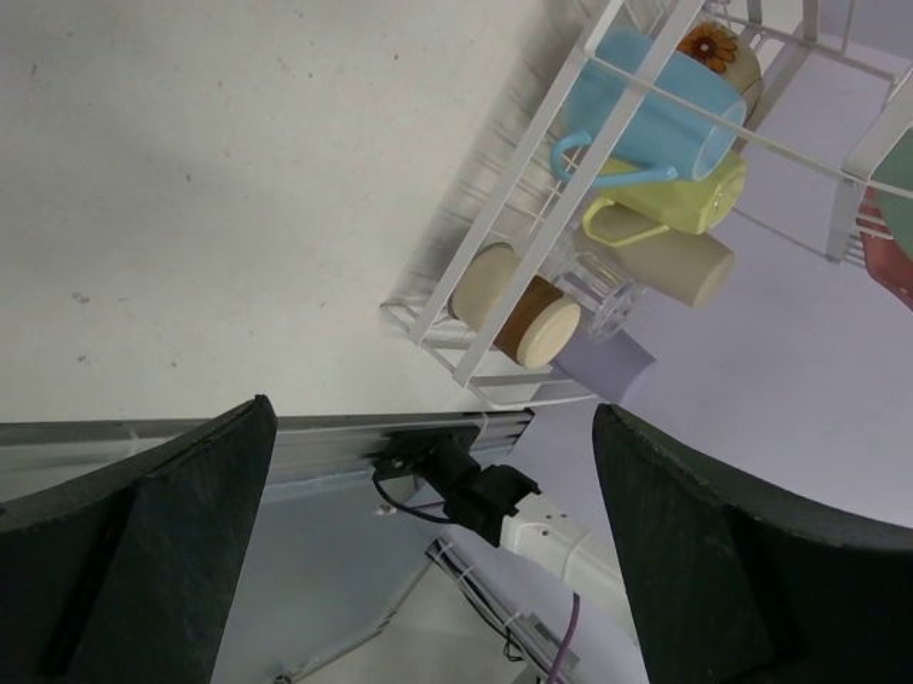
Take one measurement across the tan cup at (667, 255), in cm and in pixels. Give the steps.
Actual span ~ 13.8 cm
Edge pixels: (587, 217), (722, 281)
Apparent span = sqrt((722 - 587)**2 + (281 - 217)**2) = 149 px
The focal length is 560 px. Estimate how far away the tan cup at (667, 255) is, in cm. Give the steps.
Distance = focal length * actual span / apparent span = 560 * 13.8 / 149 = 51.9 cm
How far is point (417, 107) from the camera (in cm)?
37.2
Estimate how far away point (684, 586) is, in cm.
9.1
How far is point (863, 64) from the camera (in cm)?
50.7
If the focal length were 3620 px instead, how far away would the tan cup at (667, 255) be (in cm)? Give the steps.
Distance = focal length * actual span / apparent span = 3620 * 13.8 / 149 = 335.3 cm
